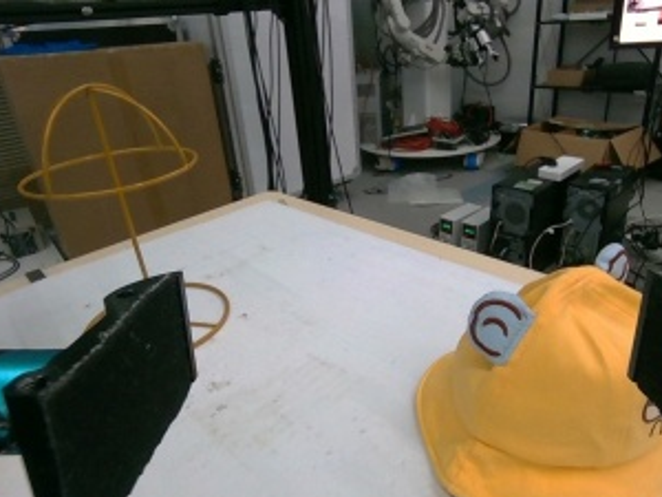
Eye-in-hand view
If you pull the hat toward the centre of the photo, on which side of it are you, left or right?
left
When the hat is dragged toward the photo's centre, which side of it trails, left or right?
right
